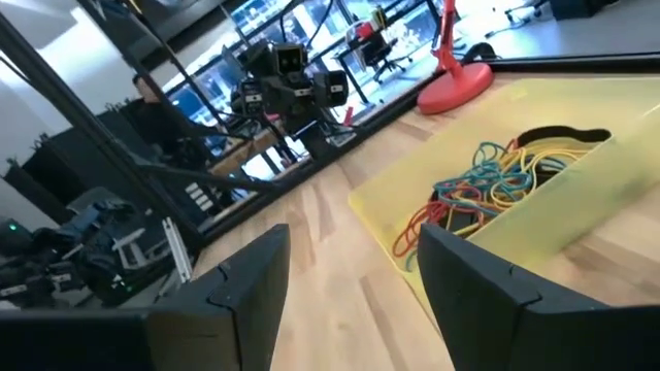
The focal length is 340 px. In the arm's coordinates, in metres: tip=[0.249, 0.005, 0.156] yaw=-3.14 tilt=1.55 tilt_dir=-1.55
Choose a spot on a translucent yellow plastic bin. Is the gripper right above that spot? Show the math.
Translucent yellow plastic bin: at (596, 96)
Where the gripper would land: below the picture
Gap right in the picture ≈ 0.250 m
Gap up in the picture ≈ 0.306 m
Picture right, in the arm's axes = (cos(yaw), sin(yaw)) = (cos(-3.14), sin(-3.14)) = (-1.000, -0.002)
Picture up, in the arm's axes = (-sin(yaw), cos(yaw)) = (0.002, -1.000)
Move = gap right × picture right + gap up × picture up = 0.250 × (-1.000, -0.002) + 0.306 × (0.002, -1.000) = (-0.249, -0.306) m
New position = tip + move = (0.249, 0.005) + (-0.249, -0.306) = (0.000, -0.301) m
Distance to move = √((-0.249)² + (-0.306)²) = 0.395 m
Lined up (within 0.02 m)? 0.395 ≥ 0.02, so no
